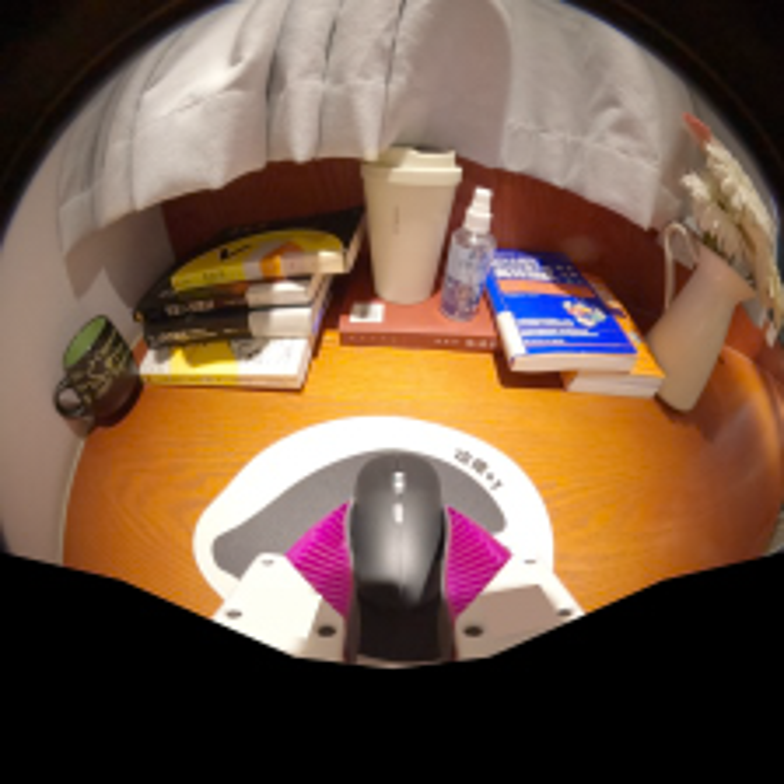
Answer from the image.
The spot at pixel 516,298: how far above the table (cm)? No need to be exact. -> 5
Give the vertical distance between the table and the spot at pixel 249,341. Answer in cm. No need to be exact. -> 3
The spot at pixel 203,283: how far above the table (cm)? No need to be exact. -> 8
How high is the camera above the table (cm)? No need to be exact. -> 21
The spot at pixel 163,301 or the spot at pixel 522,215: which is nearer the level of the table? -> spot at pixel 163,301
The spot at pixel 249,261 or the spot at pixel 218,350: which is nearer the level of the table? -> spot at pixel 218,350
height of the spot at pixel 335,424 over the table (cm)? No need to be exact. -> 0
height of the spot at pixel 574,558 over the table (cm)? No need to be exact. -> 0
